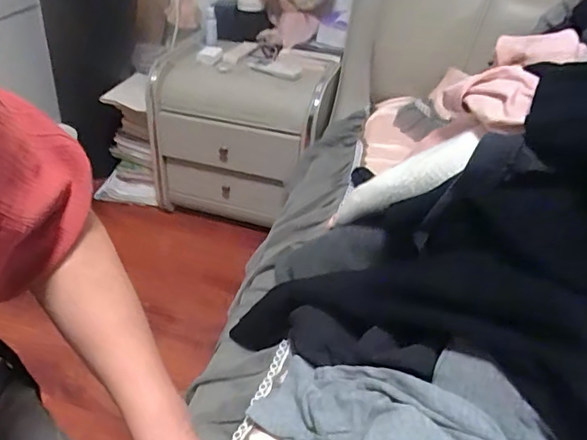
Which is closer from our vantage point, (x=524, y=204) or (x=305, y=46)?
(x=524, y=204)

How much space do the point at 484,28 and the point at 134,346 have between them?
1089 millimetres

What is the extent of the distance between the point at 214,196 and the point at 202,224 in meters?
0.130

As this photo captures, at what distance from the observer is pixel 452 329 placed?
46.9cm

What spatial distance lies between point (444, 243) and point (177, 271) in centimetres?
99.4

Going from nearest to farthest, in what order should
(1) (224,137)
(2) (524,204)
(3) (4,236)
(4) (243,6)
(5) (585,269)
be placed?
1. (3) (4,236)
2. (5) (585,269)
3. (2) (524,204)
4. (1) (224,137)
5. (4) (243,6)

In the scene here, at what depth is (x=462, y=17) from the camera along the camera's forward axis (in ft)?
3.903

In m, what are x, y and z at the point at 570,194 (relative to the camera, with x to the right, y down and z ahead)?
(0.222, -0.020, 0.451)

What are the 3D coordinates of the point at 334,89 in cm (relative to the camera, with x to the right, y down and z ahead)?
(9.7, -32.7, 132.0)

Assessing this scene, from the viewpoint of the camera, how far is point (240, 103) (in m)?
1.303

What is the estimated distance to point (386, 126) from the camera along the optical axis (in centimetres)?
115.9

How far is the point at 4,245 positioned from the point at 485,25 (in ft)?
3.737

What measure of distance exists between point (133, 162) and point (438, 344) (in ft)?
4.495

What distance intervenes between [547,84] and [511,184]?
12.0 cm

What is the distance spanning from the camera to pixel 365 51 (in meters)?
1.389

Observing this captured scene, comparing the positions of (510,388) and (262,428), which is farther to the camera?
(262,428)

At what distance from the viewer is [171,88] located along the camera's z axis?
1.339 meters

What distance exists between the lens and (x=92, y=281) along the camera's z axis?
1.206 feet

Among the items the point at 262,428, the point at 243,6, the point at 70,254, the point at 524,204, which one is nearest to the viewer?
the point at 70,254

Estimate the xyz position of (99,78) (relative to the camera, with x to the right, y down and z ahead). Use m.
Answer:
(-0.641, -0.467, 1.618)

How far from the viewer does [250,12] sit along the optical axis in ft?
4.884

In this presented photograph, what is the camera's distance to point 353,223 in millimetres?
652

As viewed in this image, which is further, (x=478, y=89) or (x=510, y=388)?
(x=478, y=89)
